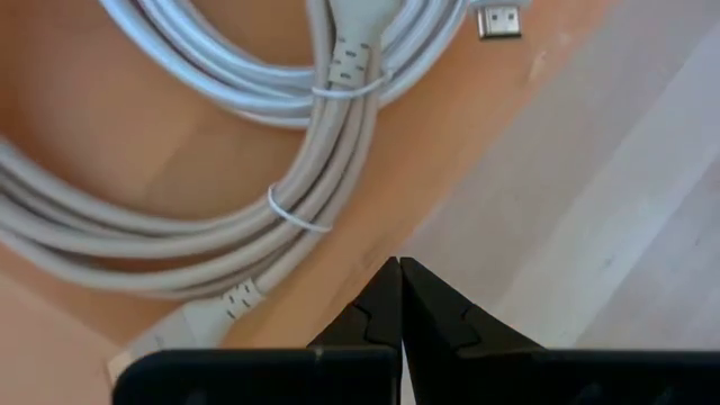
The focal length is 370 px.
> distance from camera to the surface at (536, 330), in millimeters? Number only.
165
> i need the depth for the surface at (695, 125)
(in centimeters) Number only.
17
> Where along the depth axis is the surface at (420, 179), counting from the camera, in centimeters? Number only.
15
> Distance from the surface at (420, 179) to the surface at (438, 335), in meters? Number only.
0.09
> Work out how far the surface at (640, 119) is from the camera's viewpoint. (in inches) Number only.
6
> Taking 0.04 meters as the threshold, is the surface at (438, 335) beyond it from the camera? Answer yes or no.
Yes
